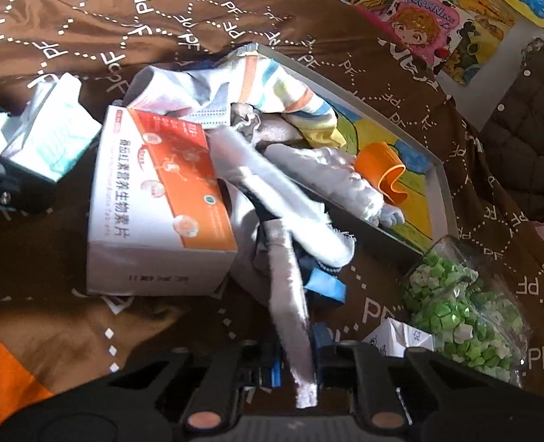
**Question:** Out of the orange-and-white carton located at (158, 196) and the orange cup located at (382, 167), which is closer in?
**Answer:** orange-and-white carton

**Question:** Compute the depth of the small white carton located at (399, 334) in camera coordinates. [inches] Number only.
**Answer:** 7.0

**Question:** Determine whether pixel (87, 316) is positioned farther from the camera than the shallow grey tray located at (441, 180).
**Answer:** No

**Question:** How far back from the lens is the striped cloth located at (276, 86) (inches)? Number only.
**Answer:** 12.4

**Question:** What's the camera's distance to the long white fuzzy cloth located at (288, 298) (inches)? Number only.
**Answer:** 4.8

**Question:** Tell me if pixel (107, 259) is beyond 8.3 in from the camera.
**Answer:** No

